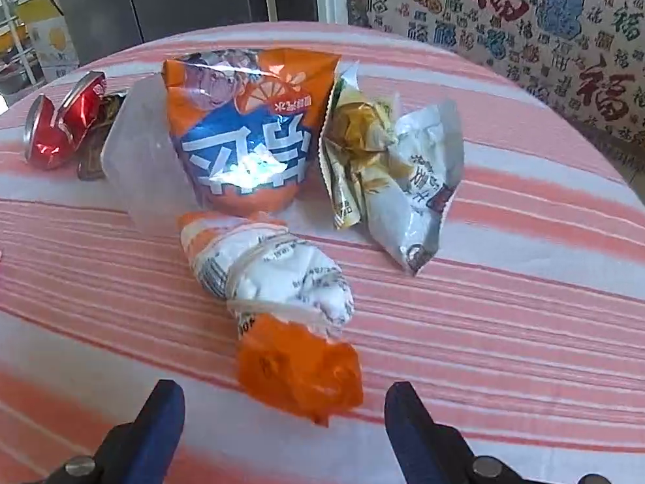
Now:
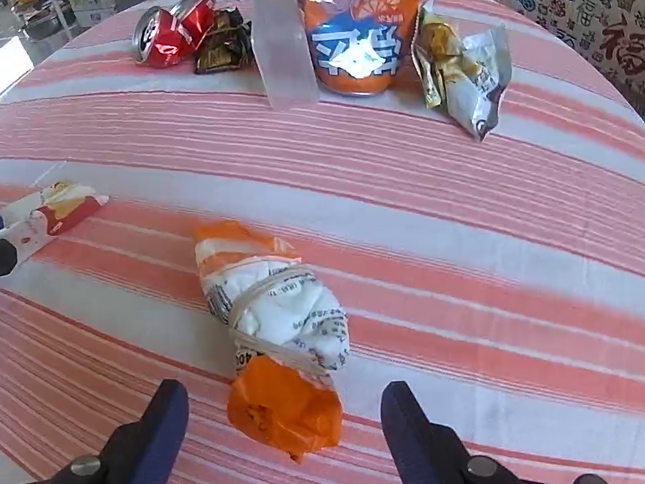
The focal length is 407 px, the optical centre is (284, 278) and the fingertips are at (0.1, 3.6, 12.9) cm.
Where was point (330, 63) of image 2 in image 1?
[211, 179]
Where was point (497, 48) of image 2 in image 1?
[444, 130]
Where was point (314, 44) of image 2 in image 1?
[186, 156]
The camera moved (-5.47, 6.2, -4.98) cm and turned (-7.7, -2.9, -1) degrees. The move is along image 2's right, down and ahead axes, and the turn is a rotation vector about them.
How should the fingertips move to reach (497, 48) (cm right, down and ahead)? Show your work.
Same point in image 1: (444, 130)
Lens distortion: too large to triangulate
Depth ≈ 20.9 cm
Right of the camera ≈ 14.0 cm
Down from the camera ≈ -15.2 cm
From the fingertips = (right, down, depth) - fingertips = (14.0, -15.2, 20.9) - (0.1, 3.6, 12.9) = (13.9, -18.8, 8.0) cm
Between the fingers? no
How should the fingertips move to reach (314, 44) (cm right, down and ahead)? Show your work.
Same point in image 1: (186, 156)
Lens distortion: too large to triangulate
Depth ≈ 22.1 cm
Right of the camera ≈ 1.8 cm
Down from the camera ≈ -14.5 cm
From the fingertips = (right, down, depth) - fingertips = (1.8, -14.5, 22.1) - (0.1, 3.6, 12.9) = (1.7, -18.1, 9.2) cm
Between the fingers? no
